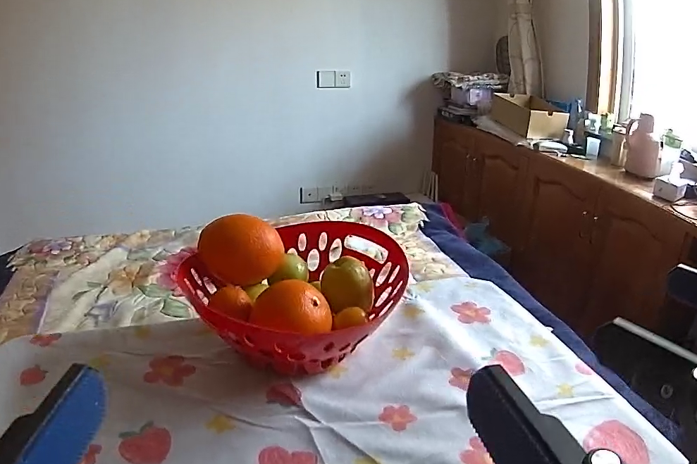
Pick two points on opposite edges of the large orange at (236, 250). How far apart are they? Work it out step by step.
True span ~ 8.4 cm
Opposite edges: (208, 269), (274, 227)
Apparent span = sqrt((274 - 208)**2 + (269 - 227)**2) = 78 px
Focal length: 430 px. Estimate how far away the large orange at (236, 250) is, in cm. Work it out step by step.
Distance = focal length * true span / apparent span = 430 * 8.4 / 78 = 46.3 cm
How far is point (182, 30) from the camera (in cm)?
179.5
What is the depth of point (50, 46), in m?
1.665
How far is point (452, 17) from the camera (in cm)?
200.5
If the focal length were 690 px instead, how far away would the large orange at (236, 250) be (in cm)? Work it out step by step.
Distance = focal length * true span / apparent span = 690 * 8.4 / 78 = 74.3 cm
